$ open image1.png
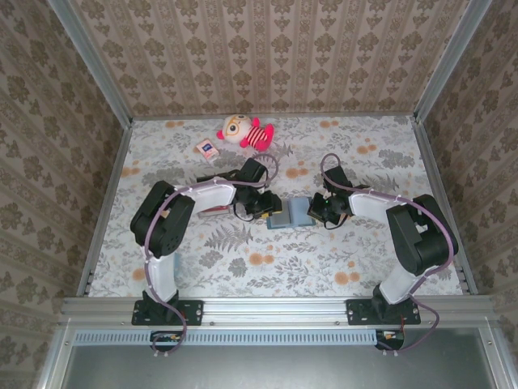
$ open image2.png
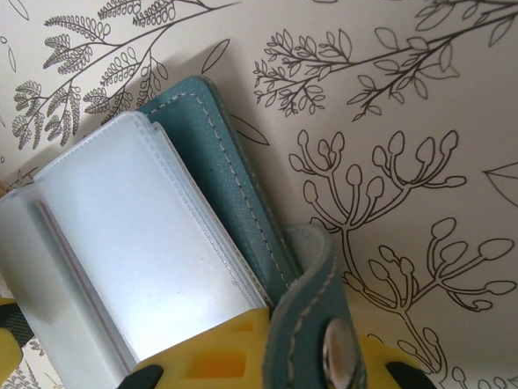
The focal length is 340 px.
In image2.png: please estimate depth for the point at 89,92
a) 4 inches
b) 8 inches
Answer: a) 4 inches
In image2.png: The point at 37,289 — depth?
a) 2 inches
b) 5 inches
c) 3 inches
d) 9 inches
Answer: b) 5 inches
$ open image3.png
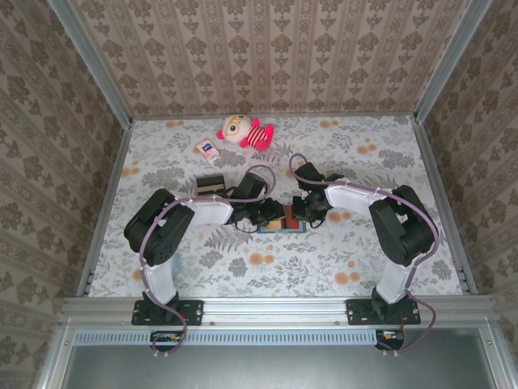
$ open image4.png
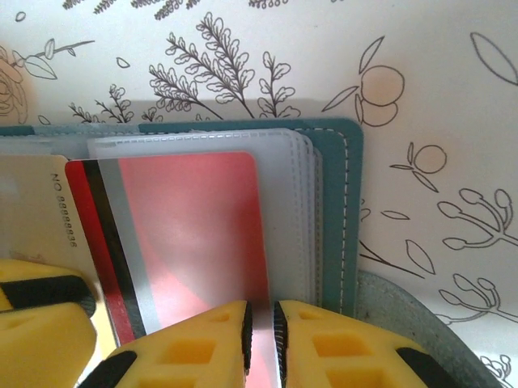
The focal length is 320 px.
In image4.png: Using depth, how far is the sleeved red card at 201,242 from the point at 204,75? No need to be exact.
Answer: 2 inches
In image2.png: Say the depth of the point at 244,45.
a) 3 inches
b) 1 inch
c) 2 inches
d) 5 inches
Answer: a) 3 inches
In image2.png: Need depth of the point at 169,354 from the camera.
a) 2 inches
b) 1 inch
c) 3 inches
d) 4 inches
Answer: c) 3 inches
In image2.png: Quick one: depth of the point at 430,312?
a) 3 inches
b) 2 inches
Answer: a) 3 inches
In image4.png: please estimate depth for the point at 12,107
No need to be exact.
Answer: 4 inches
